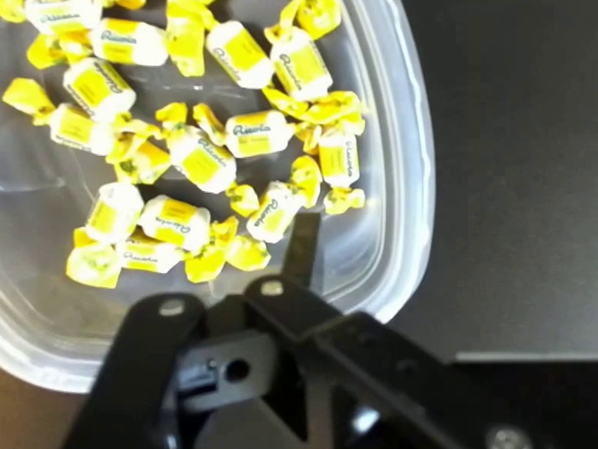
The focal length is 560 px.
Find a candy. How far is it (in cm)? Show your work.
Pixel: (111, 221)
Endpoints: (103, 243), (126, 183)
Size in pixels = sqrt((126 - 103)^2 + (243 - 183)^2) = 64 px
Actual size ≈ 3.1 cm
Distance = focal length * actual size / size in pixels = 560 * 3.1 / 64 = 27.1 cm
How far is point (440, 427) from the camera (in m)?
0.072
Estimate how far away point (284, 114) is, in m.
0.238
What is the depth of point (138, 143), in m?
0.244
